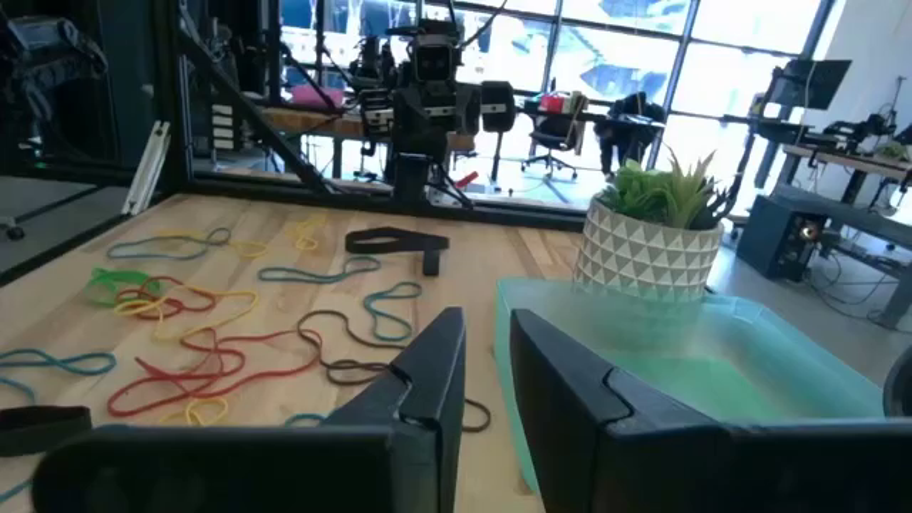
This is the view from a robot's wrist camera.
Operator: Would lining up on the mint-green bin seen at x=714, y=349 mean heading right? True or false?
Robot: True
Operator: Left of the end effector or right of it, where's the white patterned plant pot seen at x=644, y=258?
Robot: Right
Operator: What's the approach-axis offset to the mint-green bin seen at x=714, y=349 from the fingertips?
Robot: About 11.6 in
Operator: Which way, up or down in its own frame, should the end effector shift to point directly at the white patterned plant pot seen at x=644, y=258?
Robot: Down
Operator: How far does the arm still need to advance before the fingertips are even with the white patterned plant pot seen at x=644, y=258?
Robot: About 12.0 in
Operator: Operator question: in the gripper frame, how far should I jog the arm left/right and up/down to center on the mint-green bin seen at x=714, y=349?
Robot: Right 9.6 in and down 7.5 in
